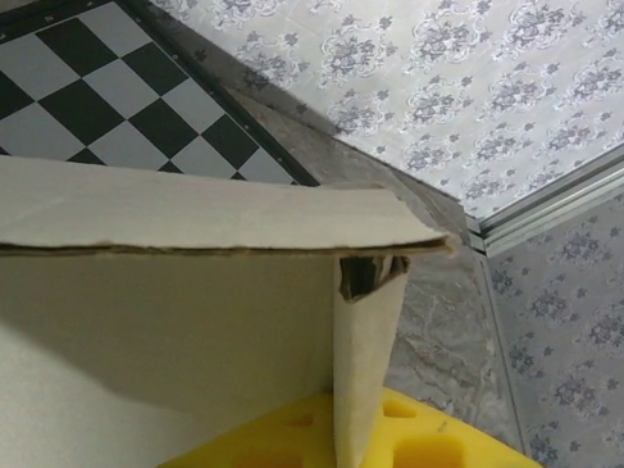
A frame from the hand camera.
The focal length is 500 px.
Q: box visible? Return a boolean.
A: True
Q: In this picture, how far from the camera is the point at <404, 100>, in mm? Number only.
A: 528
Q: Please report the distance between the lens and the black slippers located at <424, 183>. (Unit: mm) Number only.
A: Not in this picture
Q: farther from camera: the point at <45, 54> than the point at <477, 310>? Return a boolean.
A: False
